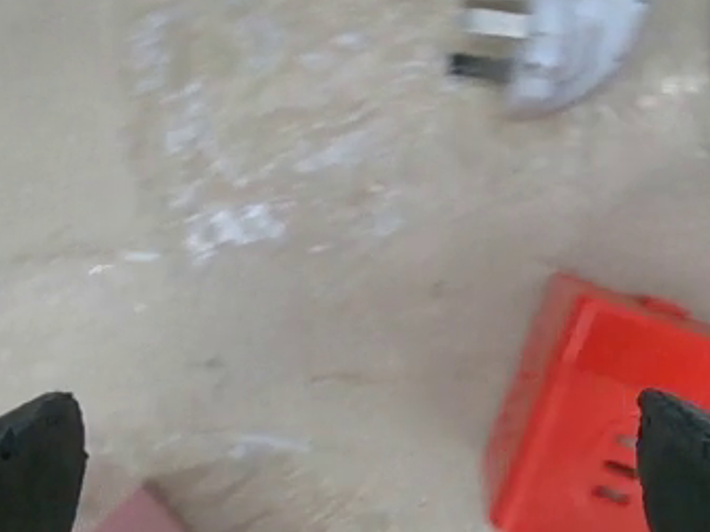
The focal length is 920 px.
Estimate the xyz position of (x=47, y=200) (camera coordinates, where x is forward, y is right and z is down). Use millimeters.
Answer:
(276, -92, -20)

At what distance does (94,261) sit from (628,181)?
15.7cm

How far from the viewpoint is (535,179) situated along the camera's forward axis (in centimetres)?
25.9

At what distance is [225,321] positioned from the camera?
0.895 feet

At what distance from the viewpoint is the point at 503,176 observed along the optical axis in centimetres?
26.0

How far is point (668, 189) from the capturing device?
0.26m

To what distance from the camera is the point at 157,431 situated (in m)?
0.28

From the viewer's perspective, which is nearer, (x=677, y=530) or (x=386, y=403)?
(x=677, y=530)

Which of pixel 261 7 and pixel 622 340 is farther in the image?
pixel 261 7

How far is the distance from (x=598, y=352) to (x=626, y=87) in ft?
0.29

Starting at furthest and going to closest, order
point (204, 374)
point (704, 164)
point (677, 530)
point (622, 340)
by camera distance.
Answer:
point (204, 374) → point (704, 164) → point (622, 340) → point (677, 530)

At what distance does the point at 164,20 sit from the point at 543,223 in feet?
0.41

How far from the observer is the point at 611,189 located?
25.7 centimetres

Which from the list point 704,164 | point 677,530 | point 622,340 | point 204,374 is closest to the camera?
point 677,530

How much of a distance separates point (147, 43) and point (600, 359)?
0.516 ft

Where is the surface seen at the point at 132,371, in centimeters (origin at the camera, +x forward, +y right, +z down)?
(27.7, -6.7, 3.2)

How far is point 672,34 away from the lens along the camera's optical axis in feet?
0.82

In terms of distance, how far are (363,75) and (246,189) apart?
1.85 inches

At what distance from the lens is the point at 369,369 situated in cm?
26.9

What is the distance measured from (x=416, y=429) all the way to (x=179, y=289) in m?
0.08

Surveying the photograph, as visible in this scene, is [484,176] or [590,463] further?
[484,176]

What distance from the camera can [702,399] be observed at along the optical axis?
7.94 inches

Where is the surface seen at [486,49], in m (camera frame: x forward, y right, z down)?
(0.255, 0.037, -0.060)
